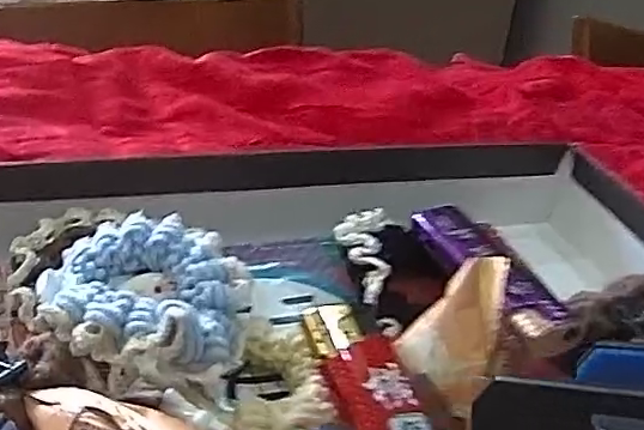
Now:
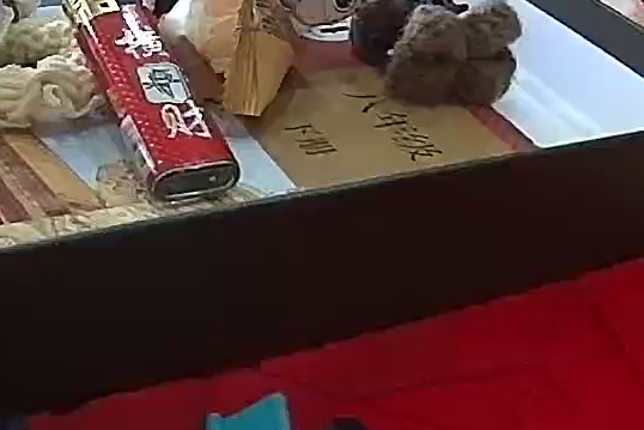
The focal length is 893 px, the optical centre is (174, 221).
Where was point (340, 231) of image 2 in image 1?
out of view
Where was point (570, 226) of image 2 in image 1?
out of view
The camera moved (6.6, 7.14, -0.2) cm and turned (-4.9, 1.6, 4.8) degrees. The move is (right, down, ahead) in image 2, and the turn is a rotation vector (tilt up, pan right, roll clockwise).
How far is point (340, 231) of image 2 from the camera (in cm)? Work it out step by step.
Same point in image 1: out of view, so can't triangulate
Depth: about 17.6 cm
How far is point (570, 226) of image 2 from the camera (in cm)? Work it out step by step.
Same point in image 1: out of view, so can't triangulate
Depth: about 20.0 cm
